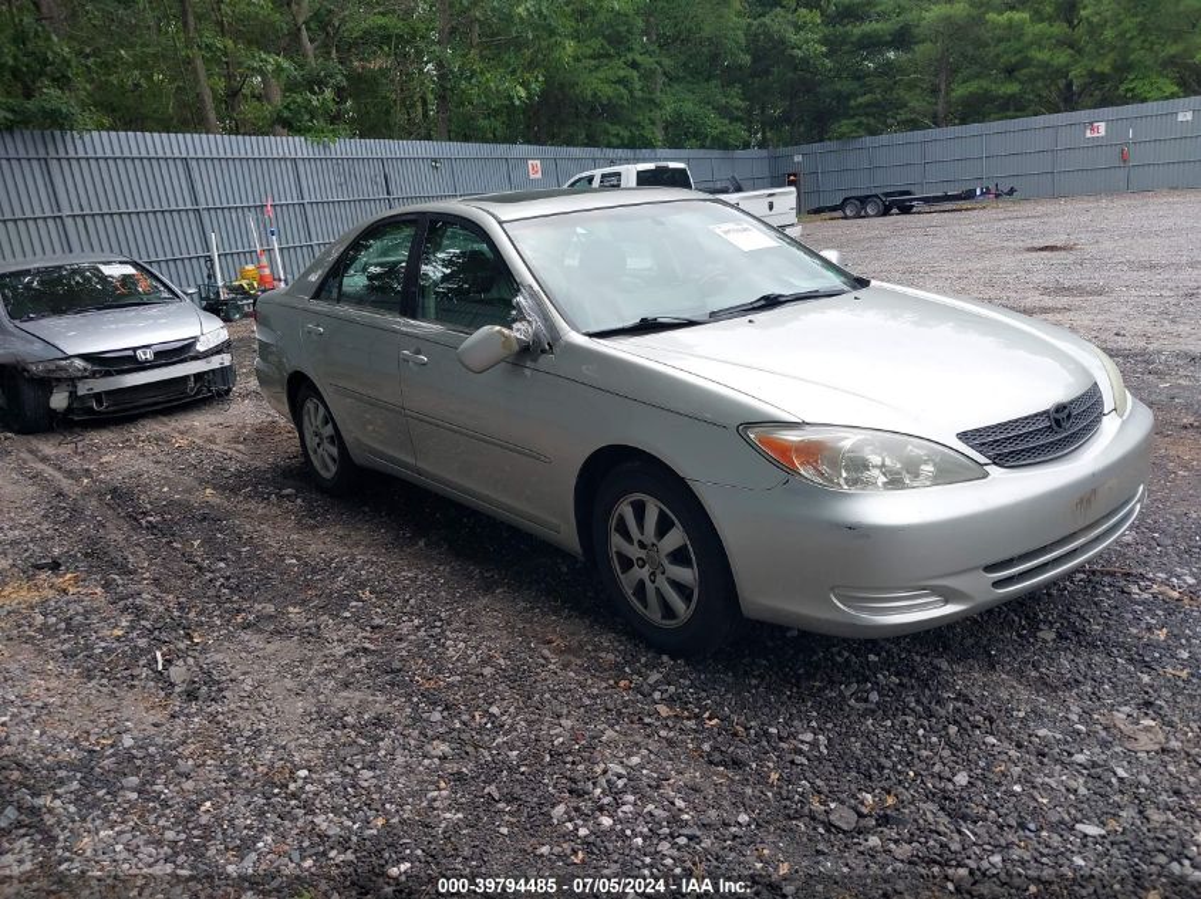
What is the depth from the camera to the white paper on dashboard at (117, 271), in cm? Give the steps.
Opposite edges: (97, 265), (137, 272)
Real span across the view ≈ 38.7 cm
Span in the image = sqrt((137 - 97)^2 + (272 - 265)^2) = 41 px
Focal length ≈ 970 px
Depth = focal length * real span / span in the image = 970 * 38.7 / 41 = 915.6 cm
